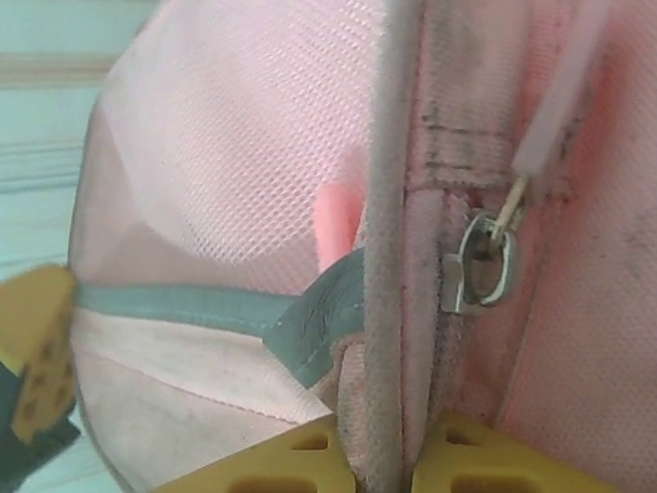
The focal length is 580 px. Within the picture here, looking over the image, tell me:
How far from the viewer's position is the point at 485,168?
0.079 metres

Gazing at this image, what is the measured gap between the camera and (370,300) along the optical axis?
0.240 feet

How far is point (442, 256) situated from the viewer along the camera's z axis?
0.077 meters

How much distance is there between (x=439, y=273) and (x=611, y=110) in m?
0.038

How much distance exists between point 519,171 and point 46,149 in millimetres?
591

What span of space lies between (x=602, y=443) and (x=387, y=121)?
0.059 m

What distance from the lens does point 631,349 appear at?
8.4 cm

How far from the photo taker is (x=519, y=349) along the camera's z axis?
0.292 ft

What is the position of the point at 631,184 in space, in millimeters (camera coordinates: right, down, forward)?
(45, -9, 82)

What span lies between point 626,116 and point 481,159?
2.6 centimetres

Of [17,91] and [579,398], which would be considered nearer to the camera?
[579,398]

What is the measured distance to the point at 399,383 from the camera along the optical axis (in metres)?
0.073

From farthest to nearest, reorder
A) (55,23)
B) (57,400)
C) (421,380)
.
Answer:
(55,23)
(57,400)
(421,380)

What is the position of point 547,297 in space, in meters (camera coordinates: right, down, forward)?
(0.034, 0.008, 0.088)

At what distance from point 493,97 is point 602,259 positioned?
3.0 centimetres

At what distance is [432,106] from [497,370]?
42 millimetres

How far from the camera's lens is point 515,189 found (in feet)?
0.260

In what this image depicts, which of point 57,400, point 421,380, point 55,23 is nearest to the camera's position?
point 421,380

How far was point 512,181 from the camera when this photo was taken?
0.265 feet

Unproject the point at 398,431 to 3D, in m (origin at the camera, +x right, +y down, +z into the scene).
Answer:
(0.009, 0.023, 0.072)

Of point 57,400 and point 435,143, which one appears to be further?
point 57,400

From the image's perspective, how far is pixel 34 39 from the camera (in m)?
0.559

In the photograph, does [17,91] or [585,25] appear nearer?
[585,25]
